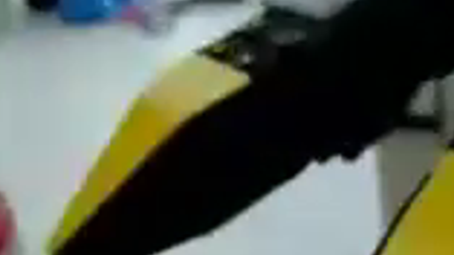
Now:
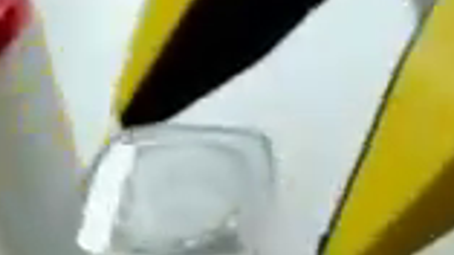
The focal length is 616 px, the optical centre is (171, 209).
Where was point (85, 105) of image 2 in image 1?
out of view
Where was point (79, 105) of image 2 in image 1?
out of view
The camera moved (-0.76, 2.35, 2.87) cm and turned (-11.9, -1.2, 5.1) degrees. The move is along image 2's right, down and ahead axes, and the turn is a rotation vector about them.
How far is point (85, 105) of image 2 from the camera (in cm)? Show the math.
In image 1: out of view, so can't triangulate
Depth by eye ≈ 32.9 cm
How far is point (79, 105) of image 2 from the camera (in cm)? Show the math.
In image 1: out of view, so can't triangulate
Depth by eye ≈ 33.0 cm
